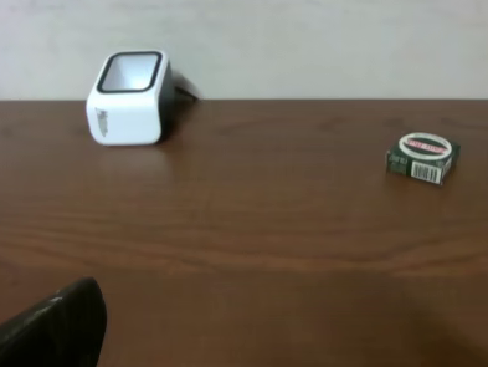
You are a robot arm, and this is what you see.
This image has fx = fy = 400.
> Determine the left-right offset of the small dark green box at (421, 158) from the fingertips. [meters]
0.128 m right
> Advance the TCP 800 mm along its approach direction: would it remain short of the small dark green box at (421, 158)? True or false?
false
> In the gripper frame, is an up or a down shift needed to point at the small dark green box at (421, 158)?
down
